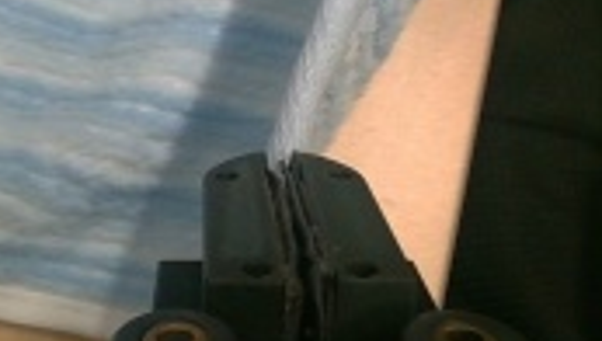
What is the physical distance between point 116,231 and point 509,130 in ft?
0.374

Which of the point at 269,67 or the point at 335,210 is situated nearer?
the point at 335,210

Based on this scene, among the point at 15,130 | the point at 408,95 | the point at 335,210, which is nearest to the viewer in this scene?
the point at 335,210

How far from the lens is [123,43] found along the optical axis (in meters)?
0.172

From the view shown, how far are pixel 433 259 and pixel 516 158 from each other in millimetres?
53

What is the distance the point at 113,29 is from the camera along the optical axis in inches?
6.77

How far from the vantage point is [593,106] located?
0.739ft

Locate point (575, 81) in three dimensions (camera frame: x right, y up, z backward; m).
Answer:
(0.077, 0.025, -0.226)

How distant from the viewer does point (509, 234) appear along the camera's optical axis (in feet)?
0.680

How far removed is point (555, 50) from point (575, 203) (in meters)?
0.045

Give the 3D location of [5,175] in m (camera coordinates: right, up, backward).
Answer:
(-0.064, -0.001, -0.157)

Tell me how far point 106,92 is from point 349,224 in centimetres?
9.4

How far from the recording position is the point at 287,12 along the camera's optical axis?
17.8 cm

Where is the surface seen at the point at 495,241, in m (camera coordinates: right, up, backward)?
(0.050, -0.019, -0.205)

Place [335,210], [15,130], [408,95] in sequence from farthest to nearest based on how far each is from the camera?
[408,95], [15,130], [335,210]

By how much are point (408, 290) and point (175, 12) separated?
0.114m

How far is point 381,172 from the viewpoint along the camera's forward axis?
7.02 inches

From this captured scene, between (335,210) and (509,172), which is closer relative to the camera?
(335,210)

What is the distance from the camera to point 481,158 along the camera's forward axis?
21.1 centimetres

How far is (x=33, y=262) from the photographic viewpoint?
0.154 metres

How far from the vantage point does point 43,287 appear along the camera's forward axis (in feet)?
0.501

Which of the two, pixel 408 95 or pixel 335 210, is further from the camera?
pixel 408 95
